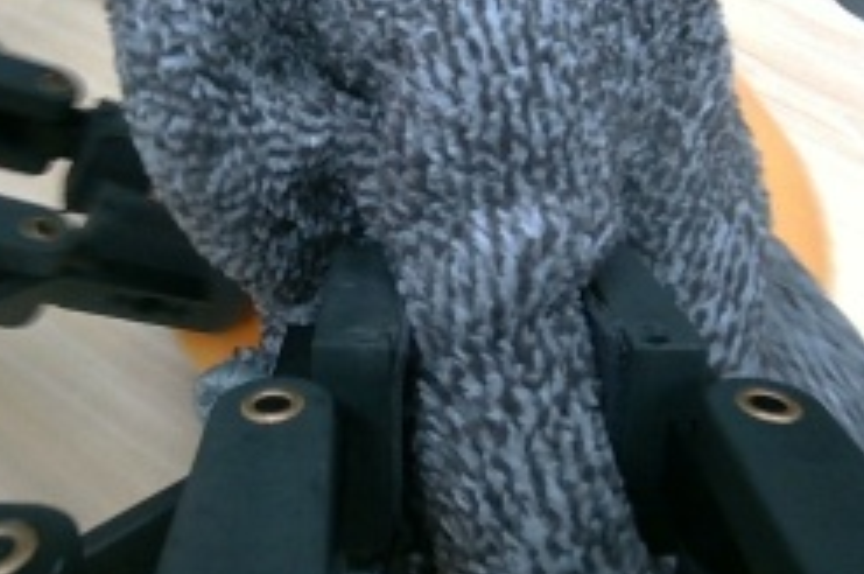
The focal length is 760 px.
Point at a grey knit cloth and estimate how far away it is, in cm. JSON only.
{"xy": [421, 47], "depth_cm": 7.8}
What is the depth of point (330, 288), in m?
0.08
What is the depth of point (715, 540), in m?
0.07
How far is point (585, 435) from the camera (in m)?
0.07
